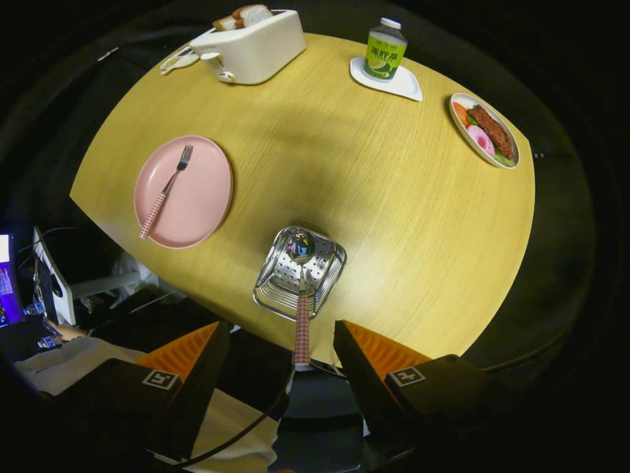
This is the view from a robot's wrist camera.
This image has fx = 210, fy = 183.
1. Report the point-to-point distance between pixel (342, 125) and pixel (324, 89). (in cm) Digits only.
10.3
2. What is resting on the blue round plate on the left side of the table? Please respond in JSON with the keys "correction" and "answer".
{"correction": "The round plate on the left is pink, not blue.", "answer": "A fork with a patterned handle is resting on it."}
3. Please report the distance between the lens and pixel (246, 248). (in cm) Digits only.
30.8
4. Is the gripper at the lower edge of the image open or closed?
The gripper is open.
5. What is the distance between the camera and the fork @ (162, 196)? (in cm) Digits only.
28.9
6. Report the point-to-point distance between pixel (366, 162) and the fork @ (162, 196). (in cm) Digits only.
33.5
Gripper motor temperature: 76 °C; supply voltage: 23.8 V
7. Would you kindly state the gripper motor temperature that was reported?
76 °C
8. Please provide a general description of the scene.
The photograph shows a wooden table viewed from above, with two gripper fingers with orange inner surfaces at the lower edge. At the far side of the table are a white toaster holding bread, a bottle with a green label on a white dish, and a dish of food. Nearer the gripper are a round plate with a fork on it and a metal basket with a utensil laid across it.
